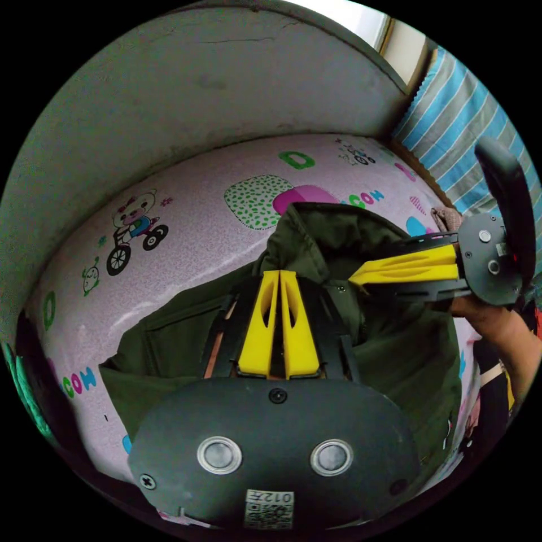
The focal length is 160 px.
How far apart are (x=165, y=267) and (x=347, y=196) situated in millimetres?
389

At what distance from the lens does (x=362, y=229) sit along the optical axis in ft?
0.68

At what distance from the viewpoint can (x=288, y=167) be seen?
32.9 centimetres

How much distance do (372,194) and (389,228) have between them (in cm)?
24.0

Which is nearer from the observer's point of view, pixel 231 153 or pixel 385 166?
pixel 231 153

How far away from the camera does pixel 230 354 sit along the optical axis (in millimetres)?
66

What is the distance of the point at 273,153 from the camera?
352 millimetres

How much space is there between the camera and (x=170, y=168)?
0.30m

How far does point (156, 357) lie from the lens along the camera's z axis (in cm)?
13.4

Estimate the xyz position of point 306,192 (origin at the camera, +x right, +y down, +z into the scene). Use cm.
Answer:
(6.9, -17.2, 29.9)

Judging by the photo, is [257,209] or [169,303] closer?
[169,303]

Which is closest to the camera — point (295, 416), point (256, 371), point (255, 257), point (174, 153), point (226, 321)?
point (295, 416)

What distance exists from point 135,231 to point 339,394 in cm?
35.3

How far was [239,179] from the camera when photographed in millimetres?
292

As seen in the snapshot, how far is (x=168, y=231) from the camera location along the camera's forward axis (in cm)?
22.7

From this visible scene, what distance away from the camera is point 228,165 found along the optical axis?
1.018 feet

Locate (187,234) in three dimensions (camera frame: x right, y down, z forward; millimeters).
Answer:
(-140, -67, 229)

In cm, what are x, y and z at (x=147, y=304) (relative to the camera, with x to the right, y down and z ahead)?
(-17.8, 3.9, 18.0)

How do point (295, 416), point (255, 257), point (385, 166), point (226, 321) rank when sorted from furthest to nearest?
point (385, 166) > point (255, 257) > point (226, 321) > point (295, 416)

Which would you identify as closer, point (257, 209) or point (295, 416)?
point (295, 416)

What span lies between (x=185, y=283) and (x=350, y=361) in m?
0.21

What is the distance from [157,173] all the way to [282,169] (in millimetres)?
319

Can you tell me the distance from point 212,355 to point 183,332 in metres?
0.12
